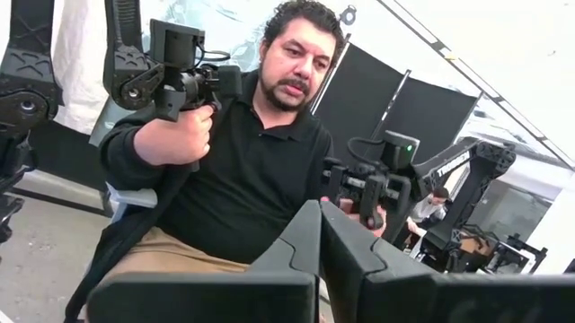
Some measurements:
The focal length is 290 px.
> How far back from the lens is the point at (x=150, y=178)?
About 0.586 meters.
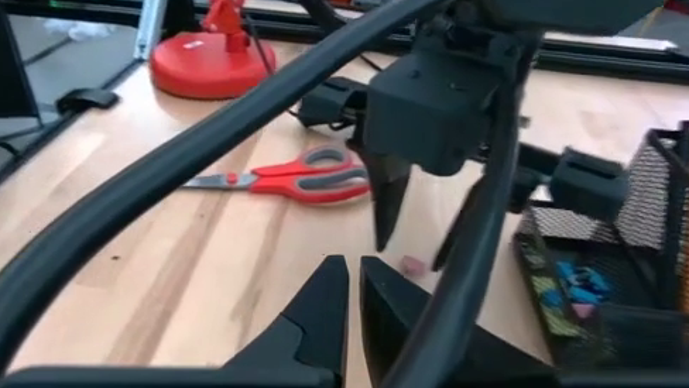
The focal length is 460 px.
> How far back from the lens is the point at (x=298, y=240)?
About 0.332 meters.
